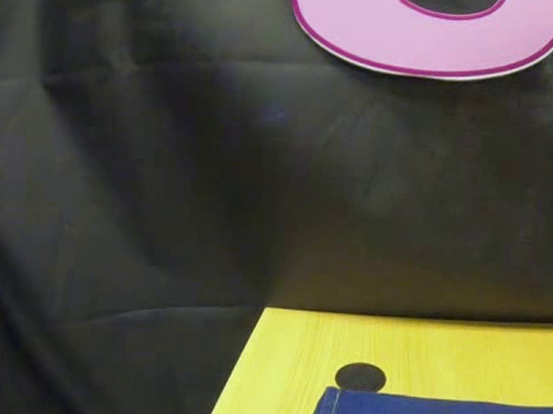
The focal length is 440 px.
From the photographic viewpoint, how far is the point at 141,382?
0.629 meters

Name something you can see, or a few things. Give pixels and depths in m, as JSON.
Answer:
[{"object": "wooden table", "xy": [472, 343], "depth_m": 0.468}, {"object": "black cloth wall", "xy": [176, 174], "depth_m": 0.502}]

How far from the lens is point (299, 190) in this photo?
1.580 ft

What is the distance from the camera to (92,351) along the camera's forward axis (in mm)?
608

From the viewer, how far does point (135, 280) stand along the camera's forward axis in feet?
1.857

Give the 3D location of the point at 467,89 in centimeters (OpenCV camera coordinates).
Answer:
(18.3, -14.1, 39.0)

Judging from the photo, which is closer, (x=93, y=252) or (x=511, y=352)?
(x=511, y=352)

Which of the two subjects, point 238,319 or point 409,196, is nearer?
point 409,196

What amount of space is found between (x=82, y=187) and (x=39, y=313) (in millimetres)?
239

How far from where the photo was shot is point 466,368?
0.421m

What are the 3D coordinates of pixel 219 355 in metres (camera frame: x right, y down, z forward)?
(-0.092, 0.241, 0.598)

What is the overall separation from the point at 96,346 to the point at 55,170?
307mm

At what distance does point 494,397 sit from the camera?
36.7 centimetres

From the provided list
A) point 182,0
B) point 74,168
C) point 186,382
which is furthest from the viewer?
point 186,382

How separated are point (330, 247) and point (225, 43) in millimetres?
291

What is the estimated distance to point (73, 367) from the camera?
2.030 feet

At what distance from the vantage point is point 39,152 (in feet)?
1.621

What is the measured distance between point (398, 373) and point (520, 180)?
28.0 centimetres
